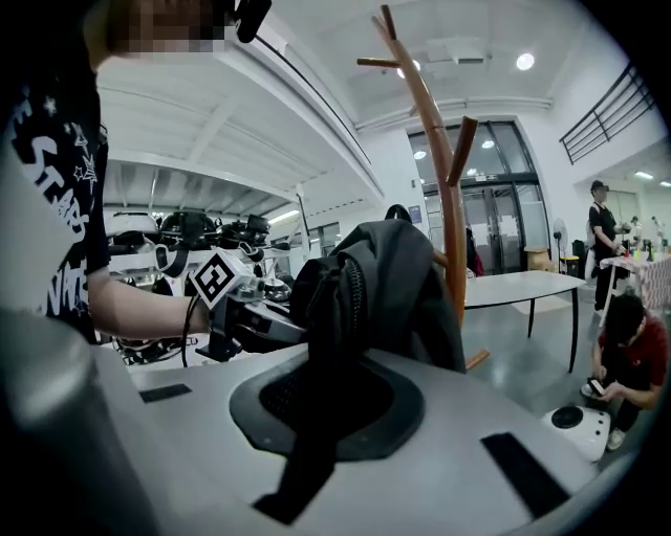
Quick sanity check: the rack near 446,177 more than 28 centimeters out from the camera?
no

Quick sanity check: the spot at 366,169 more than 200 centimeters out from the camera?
yes

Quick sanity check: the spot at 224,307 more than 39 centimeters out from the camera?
no

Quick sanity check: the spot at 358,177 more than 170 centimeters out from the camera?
yes

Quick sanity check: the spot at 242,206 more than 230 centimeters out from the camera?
no

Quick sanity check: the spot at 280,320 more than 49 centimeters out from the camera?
no

